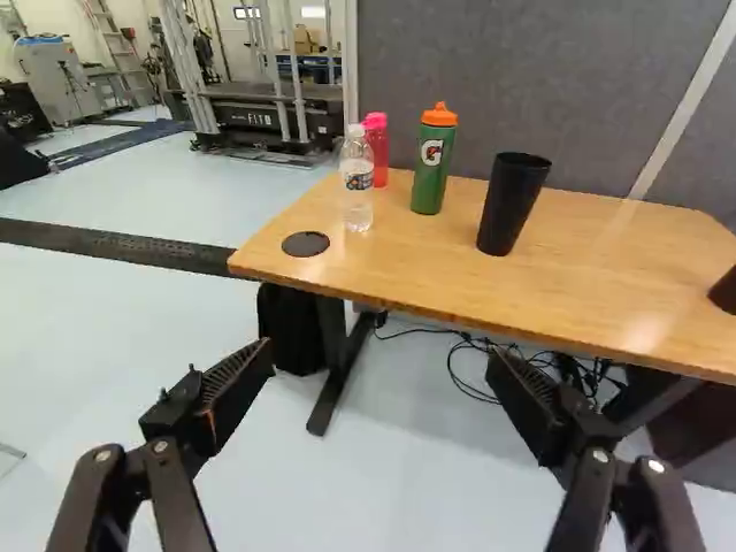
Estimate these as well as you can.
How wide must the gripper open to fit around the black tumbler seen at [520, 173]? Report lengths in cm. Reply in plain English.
roughly 7.3 centimeters
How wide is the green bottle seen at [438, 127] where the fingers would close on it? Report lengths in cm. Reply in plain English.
I'd estimate 6.4 centimeters.
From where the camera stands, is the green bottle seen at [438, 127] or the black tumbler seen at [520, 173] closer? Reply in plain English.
Pretty sure it's the black tumbler.
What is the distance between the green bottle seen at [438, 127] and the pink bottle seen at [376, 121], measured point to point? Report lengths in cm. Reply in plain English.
About 20.6 centimeters, straight-line.
